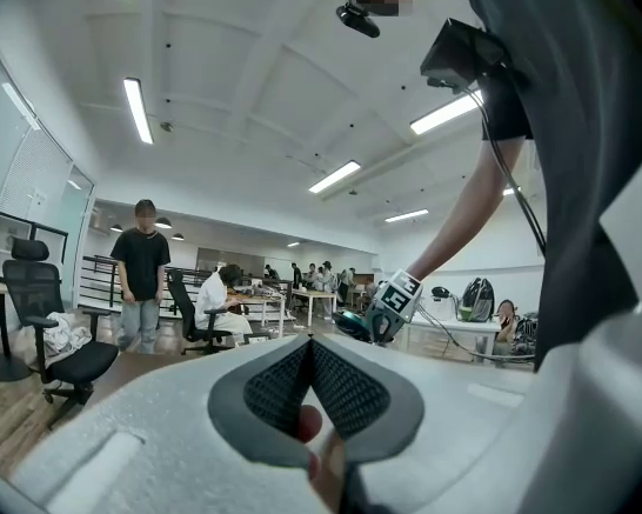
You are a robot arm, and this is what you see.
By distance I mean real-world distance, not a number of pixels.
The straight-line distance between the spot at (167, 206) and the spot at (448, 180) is 6.24m.
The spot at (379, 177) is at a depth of 3.90m.
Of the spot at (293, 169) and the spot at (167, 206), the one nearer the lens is the spot at (167, 206).
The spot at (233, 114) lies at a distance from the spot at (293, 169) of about 1.87m.
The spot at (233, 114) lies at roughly 2.41m from the camera.
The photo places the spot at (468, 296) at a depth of 1.37m.
